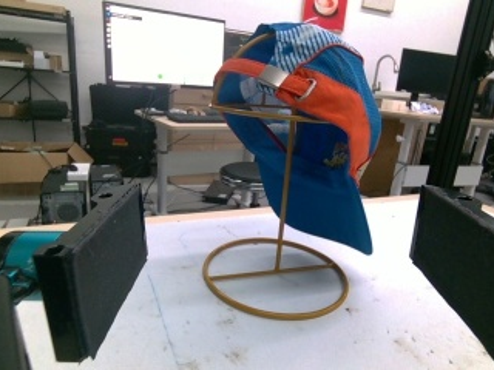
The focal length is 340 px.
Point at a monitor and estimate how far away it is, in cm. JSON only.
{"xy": [164, 45], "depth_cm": 165.0}
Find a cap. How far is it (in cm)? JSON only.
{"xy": [294, 71], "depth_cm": 25.7}
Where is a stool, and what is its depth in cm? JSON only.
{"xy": [240, 173], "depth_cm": 135.0}
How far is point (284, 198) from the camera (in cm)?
34.4
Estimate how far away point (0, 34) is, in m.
2.549
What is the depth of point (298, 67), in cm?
25.7
